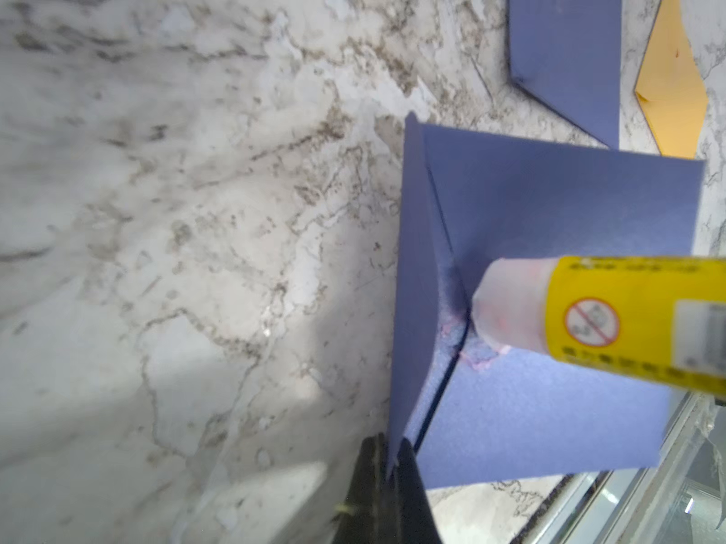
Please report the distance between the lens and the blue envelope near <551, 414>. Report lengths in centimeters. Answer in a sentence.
The range from the camera to the blue envelope near <551, 414> is 11.1 centimeters.
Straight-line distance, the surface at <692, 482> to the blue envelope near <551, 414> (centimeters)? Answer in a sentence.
In the real scene, the surface at <692, 482> and the blue envelope near <551, 414> are separated by 24.9 centimeters, point to point.
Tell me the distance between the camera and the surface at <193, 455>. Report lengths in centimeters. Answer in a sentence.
The z-distance from the camera to the surface at <193, 455> is 7.4 centimeters.
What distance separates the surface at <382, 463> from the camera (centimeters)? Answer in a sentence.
The range from the camera to the surface at <382, 463> is 8.2 centimeters.
